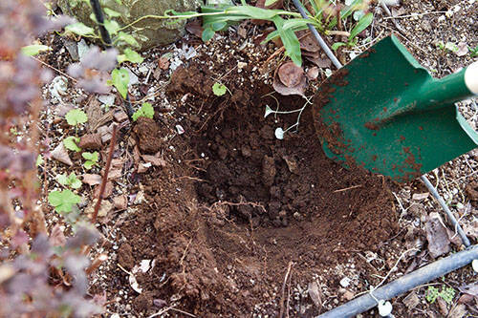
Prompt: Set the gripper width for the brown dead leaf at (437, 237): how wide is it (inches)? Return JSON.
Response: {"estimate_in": 0.8}

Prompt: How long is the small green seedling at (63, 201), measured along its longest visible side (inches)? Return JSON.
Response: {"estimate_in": 1.1}

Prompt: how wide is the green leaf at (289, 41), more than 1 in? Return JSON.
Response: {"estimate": false}

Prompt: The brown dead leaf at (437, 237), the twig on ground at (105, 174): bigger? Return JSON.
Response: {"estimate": "twig on ground"}

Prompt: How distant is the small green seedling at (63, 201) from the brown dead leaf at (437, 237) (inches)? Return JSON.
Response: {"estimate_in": 13.3}

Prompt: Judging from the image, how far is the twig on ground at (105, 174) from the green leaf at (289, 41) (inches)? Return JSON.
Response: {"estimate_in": 8.9}

